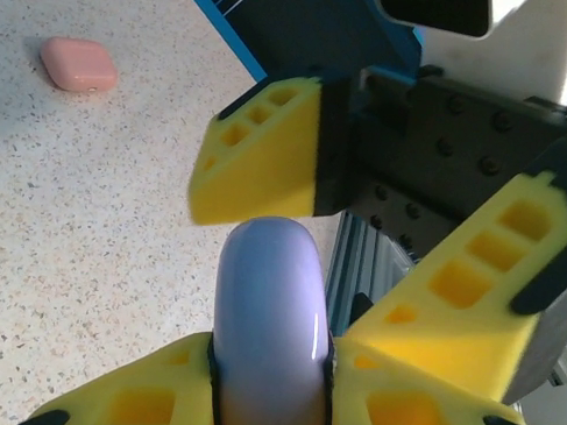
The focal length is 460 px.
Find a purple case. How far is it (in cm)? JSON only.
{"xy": [268, 303], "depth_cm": 7.4}
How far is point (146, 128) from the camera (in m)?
0.414
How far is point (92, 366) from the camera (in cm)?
27.8
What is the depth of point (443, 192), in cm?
16.0
